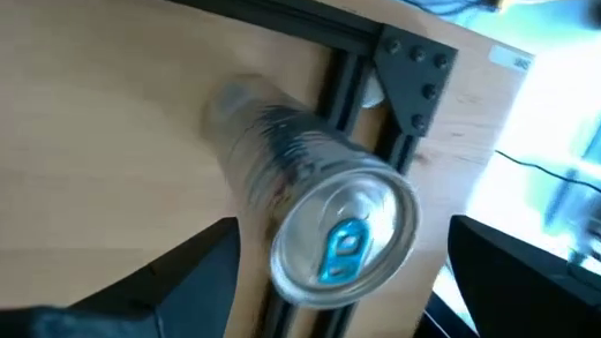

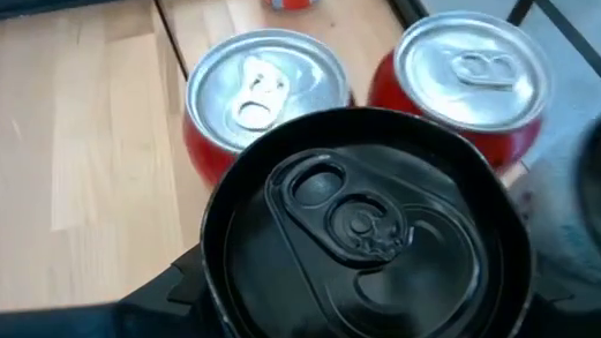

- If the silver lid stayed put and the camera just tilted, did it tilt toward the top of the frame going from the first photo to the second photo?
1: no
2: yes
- 1
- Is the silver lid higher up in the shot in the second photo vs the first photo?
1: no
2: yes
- 2
